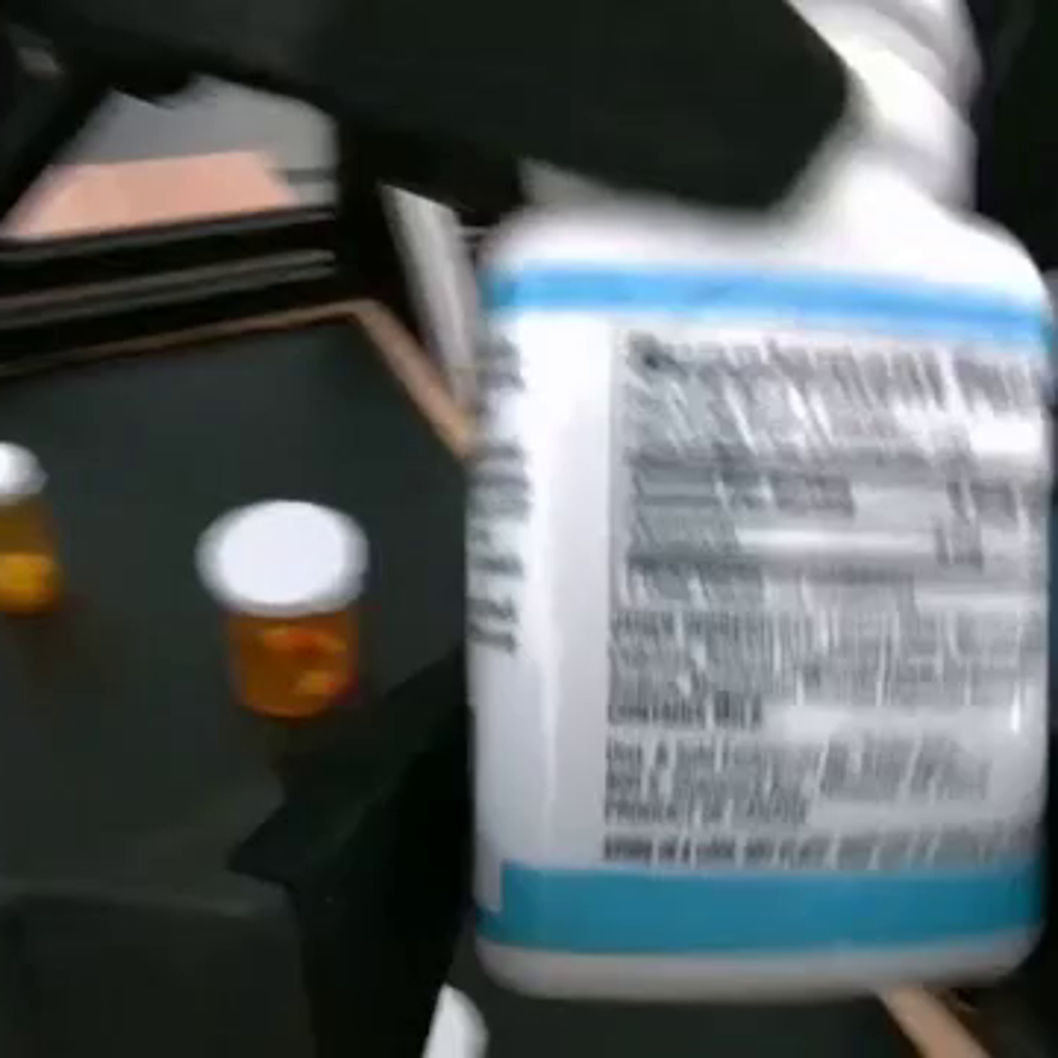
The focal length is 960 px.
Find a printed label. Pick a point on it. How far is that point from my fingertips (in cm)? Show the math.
Where the fingertips would meet: at (712, 703), depth ≈ 11.0 cm
Printed label: at (765, 589), depth ≈ 7.6 cm
Forward = object depth - fingertip depth = 7.6 - 11.0 = -3.4 cm
Right of the fingertips ≈ 0.1 cm
Down from the fingertips ≈ -1.5 cm
Total distance = √(forward² + right² + down²) = √((-3.4)² + 0.1² + (-1.5)²) = 3.7 cm
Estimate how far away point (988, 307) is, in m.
0.081
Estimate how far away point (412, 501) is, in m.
0.427
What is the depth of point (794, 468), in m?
0.077
